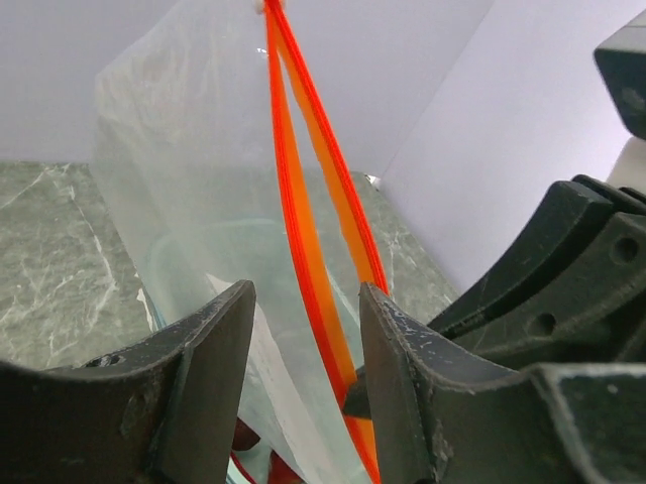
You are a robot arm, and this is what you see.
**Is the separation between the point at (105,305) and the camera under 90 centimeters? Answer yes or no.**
Yes

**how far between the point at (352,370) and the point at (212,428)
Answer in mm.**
79 millimeters

